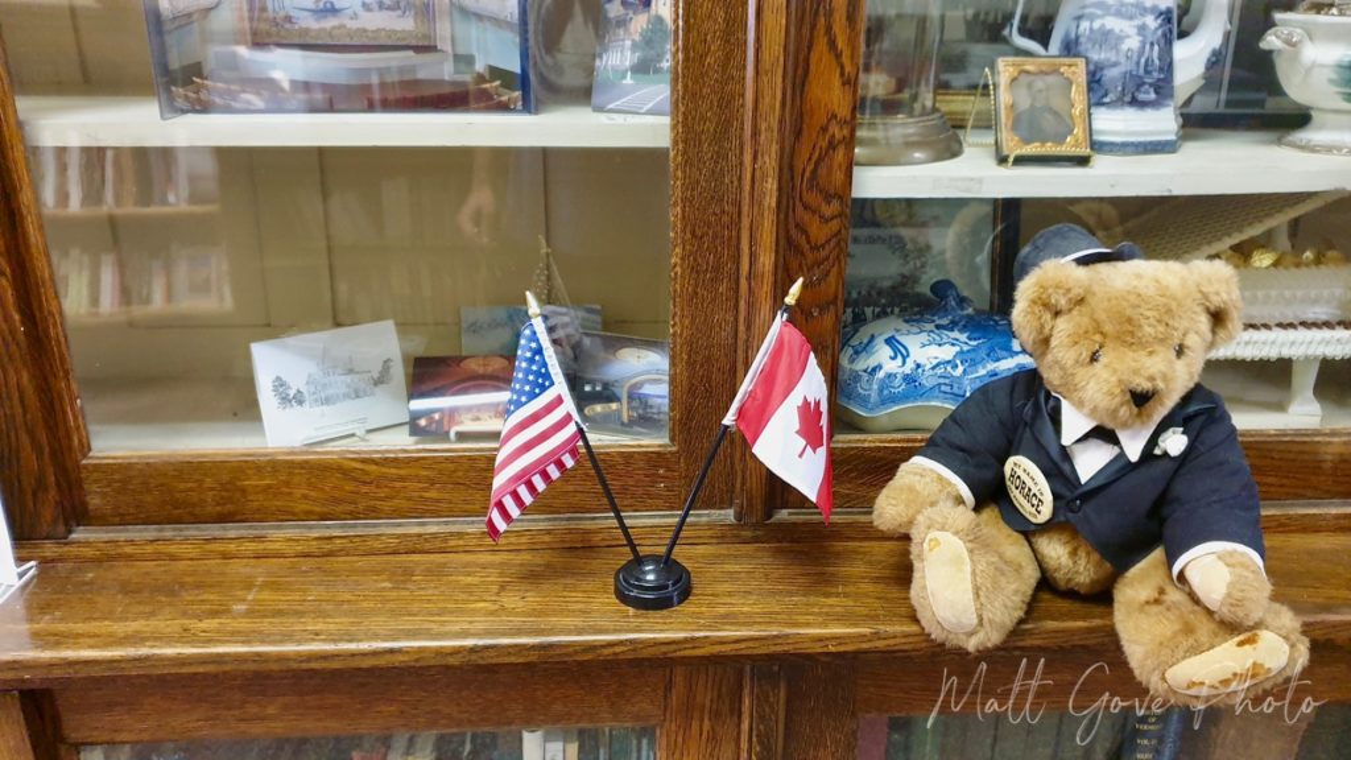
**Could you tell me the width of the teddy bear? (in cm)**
The teddy bear is roughly 27.9 cm across.

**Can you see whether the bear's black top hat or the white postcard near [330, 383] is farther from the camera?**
Between the bear's black top hat and the white postcard near [330, 383], the more distant from the lens is the white postcard.

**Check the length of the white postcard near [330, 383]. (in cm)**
The longest side of the white postcard near [330, 383] is approximately 13.4 cm.

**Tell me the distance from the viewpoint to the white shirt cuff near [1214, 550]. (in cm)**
The white shirt cuff near [1214, 550] is at a depth of 109.5 cm.

